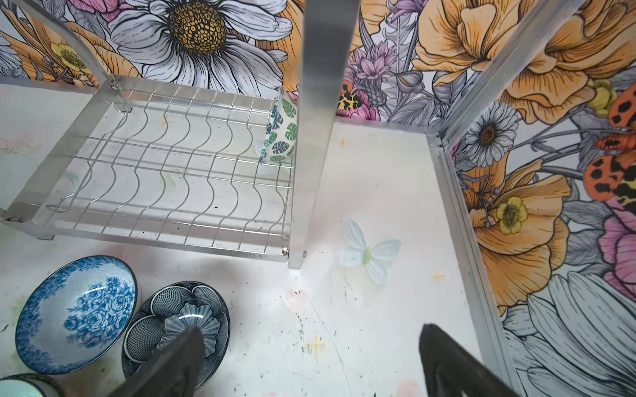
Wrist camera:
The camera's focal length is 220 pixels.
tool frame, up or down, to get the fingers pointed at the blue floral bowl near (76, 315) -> Down
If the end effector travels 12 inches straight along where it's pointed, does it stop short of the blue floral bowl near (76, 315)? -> No
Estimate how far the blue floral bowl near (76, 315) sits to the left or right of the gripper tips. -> Left 12.1 inches
